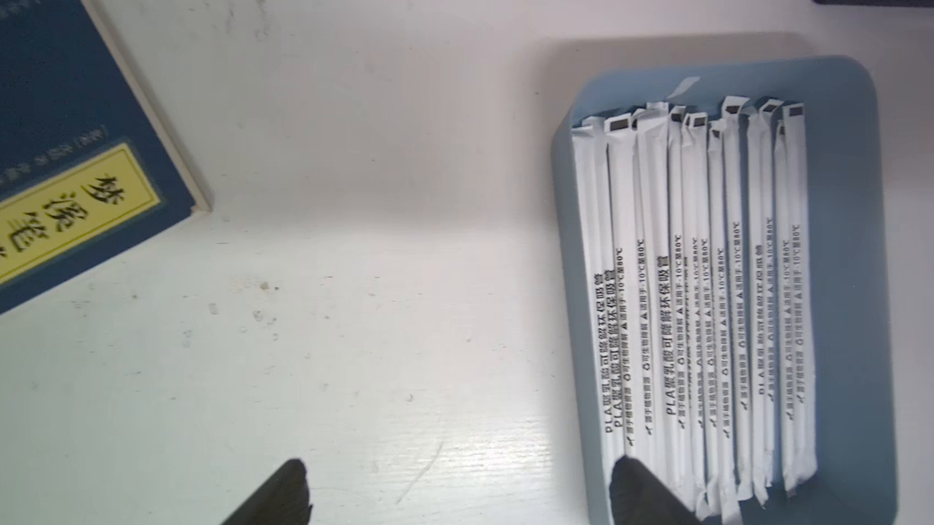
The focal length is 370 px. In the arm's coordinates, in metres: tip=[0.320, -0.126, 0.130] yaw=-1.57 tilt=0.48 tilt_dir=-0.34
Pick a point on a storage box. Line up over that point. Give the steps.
Storage box: at (848, 284)
Going straight down, the gripper lands at: (435, 357)
Gap right in the picture ≈ 0.252 m
Gap up in the picture ≈ 0.038 m
Picture right, in the arm's axes = (cos(yaw), sin(yaw)) = (cos(-1.57), sin(-1.57)) = (0.001, -1.000)
Picture up, in the arm's axes = (-sin(yaw), cos(yaw)) = (1.000, 0.001)
Move = gap right · picture right + gap up · picture up = 0.252 · (0.001, -1.000) + 0.038 · (1.000, 0.001) = (0.038, -0.252) m
Goal = tip + move = (0.320, -0.126) + (0.038, -0.252) = (0.358, -0.378) m
Length of the move = √(0.038² + (-0.252)²) = 0.255 m
Lined up before moving (within 0.02 m)? 0.255 ≥ 0.02, so no
